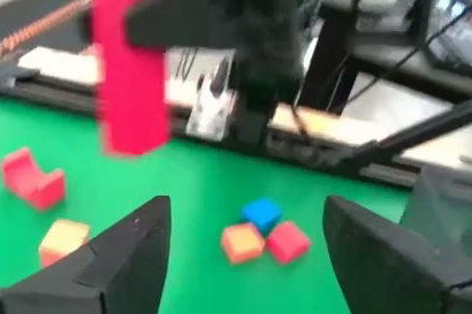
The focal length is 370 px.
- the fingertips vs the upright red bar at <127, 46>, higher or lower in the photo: lower
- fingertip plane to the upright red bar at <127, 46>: 4 cm
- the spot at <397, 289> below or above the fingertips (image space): below
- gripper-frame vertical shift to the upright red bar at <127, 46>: up 5 cm
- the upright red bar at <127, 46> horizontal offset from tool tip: left 4 cm
